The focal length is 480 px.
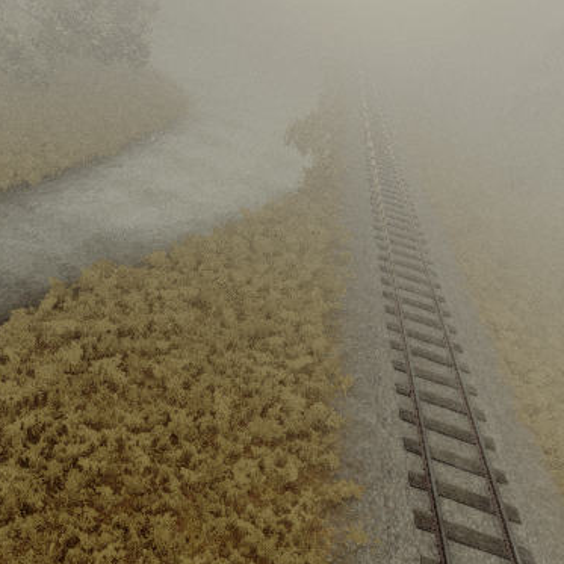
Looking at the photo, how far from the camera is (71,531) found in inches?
350

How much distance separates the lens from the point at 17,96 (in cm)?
2526

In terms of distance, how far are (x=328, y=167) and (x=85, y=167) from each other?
42.9ft

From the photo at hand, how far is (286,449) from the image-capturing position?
12.2 metres

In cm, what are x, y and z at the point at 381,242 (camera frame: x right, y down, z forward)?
(432, -184, 2259)

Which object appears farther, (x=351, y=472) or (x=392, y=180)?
(x=392, y=180)

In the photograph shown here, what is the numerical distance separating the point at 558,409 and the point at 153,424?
42.5 feet

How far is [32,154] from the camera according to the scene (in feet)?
68.2

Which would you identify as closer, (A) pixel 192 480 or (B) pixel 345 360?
(A) pixel 192 480

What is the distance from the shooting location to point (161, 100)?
33134mm

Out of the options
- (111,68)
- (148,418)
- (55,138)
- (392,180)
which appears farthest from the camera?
(111,68)

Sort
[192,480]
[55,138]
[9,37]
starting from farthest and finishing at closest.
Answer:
[9,37] → [55,138] → [192,480]

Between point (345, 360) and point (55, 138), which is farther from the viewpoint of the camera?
point (55, 138)

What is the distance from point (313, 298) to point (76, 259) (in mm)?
8554

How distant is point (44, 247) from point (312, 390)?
33.6 ft

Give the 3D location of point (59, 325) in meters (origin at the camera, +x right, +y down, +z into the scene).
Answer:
(-6.03, 1.18, 12.44)

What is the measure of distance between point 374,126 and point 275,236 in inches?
982

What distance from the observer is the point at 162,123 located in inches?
1183

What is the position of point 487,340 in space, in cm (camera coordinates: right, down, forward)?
(710, 201, 1856)
